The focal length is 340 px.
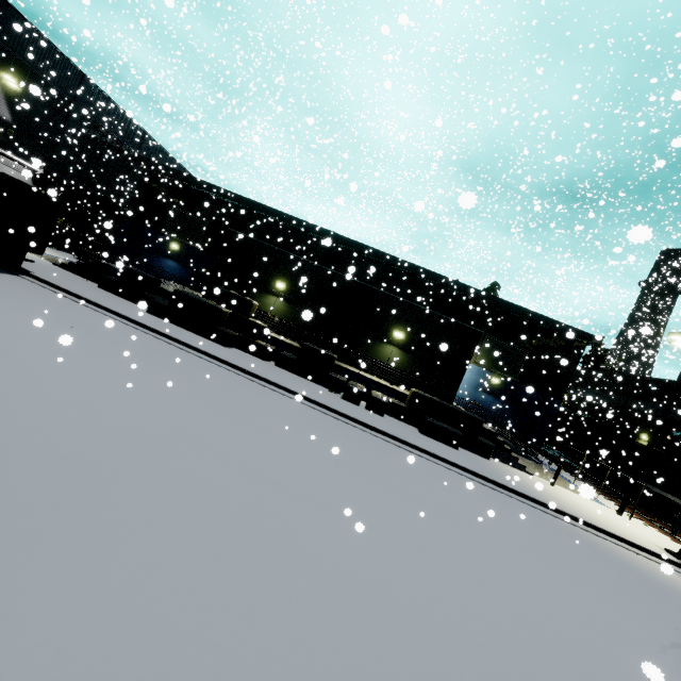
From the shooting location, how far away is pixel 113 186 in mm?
36312

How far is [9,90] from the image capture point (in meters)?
25.1

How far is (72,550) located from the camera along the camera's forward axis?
151 inches

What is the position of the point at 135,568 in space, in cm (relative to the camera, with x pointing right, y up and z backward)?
(-237, -264, -393)

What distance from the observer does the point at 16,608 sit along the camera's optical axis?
3.08 m

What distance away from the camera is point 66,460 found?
5.21m

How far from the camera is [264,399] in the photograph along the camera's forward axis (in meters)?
12.7

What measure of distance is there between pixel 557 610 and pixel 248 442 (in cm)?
742

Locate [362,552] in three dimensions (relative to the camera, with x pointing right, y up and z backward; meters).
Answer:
(0.38, -3.75, -6.01)

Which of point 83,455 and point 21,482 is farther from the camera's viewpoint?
point 83,455

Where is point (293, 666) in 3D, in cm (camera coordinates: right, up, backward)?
(-50, -344, -359)

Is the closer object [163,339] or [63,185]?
[163,339]

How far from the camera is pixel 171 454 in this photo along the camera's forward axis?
21.5 feet

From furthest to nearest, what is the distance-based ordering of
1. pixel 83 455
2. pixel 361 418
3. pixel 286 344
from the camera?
pixel 286 344 > pixel 361 418 > pixel 83 455

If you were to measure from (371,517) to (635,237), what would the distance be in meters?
6.88

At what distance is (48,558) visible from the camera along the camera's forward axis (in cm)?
364

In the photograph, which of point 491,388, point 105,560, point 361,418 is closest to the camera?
point 105,560

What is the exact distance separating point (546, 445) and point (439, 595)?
43.4 metres

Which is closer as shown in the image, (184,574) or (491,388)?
(184,574)

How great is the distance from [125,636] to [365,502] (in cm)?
548

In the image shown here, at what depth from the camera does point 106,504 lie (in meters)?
4.68

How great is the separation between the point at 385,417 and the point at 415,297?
14.2 m

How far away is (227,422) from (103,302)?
1177 cm
